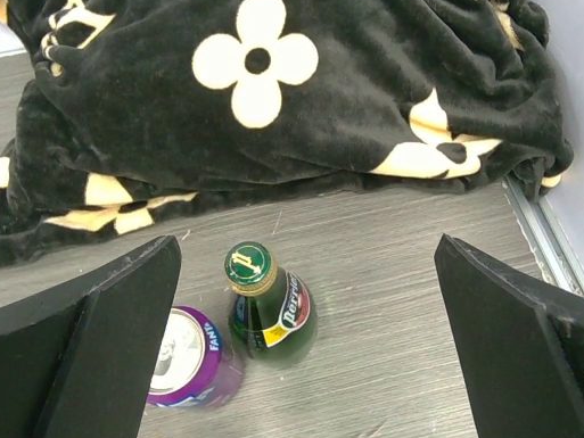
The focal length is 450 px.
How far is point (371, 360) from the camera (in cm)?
38.7
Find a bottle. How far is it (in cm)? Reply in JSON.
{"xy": [274, 319], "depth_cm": 27.7}
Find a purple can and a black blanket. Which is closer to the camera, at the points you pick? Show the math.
Purple can: pixel (198, 370), depth ≈ 28.3 cm
Black blanket: pixel (244, 59), depth ≈ 37.6 cm
Comparison: 28.3 < 37.6
Closer to the camera: purple can
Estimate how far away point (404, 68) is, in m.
0.429
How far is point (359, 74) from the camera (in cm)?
41.5
